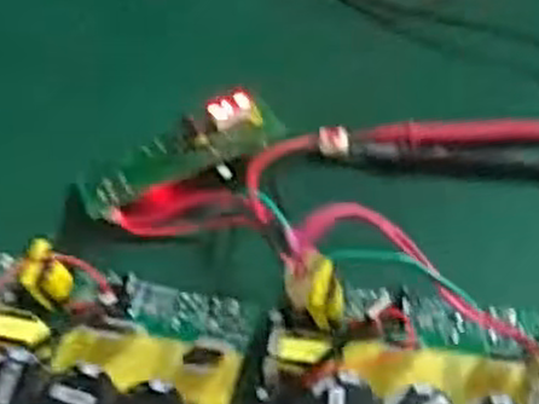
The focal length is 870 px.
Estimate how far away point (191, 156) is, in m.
0.443
